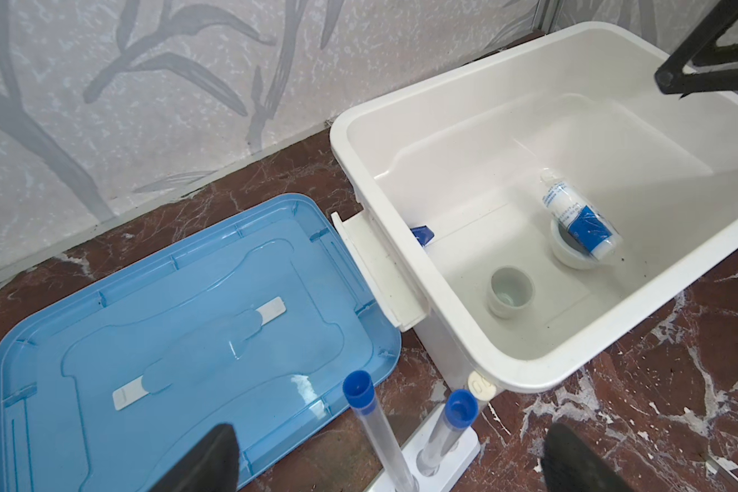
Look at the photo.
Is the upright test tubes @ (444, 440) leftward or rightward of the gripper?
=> right
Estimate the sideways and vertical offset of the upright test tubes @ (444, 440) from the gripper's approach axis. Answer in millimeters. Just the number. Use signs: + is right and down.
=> (32, 109)
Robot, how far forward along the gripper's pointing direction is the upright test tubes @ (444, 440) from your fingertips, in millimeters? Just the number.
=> 81
